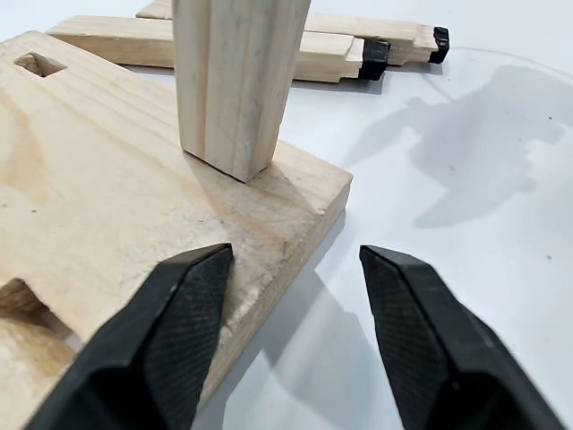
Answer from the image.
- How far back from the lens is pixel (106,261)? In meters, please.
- 0.095 meters.
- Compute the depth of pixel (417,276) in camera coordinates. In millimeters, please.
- 68 millimeters.
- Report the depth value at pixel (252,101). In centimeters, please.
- 10.1 centimeters.
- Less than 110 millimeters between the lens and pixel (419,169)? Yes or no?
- No.
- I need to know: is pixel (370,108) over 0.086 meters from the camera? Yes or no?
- Yes.
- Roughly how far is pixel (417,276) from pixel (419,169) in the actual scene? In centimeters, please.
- 12.0 centimeters.
